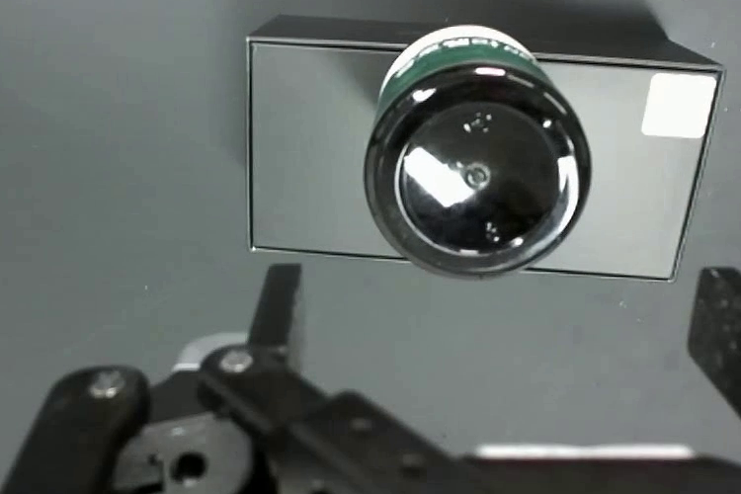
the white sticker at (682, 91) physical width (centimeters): 2.7
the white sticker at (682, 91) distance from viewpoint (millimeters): 300
